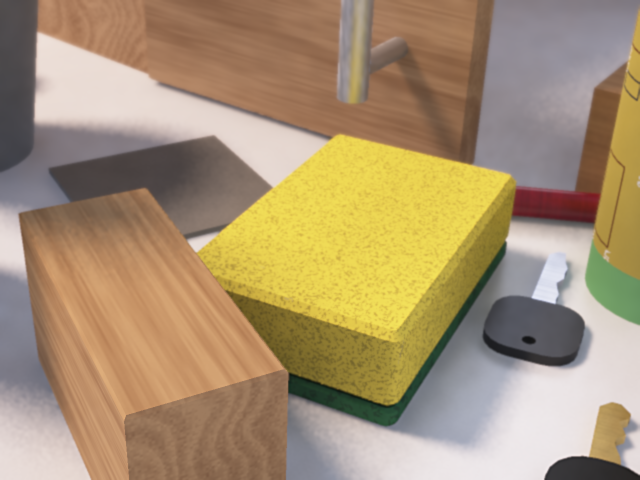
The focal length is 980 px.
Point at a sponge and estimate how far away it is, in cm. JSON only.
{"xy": [364, 268], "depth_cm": 25.7}
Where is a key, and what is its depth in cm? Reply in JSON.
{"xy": [537, 322], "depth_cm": 28.4}
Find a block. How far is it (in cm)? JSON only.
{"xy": [149, 347], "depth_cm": 19.6}
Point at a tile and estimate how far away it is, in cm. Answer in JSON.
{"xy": [175, 179], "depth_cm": 35.6}
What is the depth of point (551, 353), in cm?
27.1
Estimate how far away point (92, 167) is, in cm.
36.2
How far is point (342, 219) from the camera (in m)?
0.279
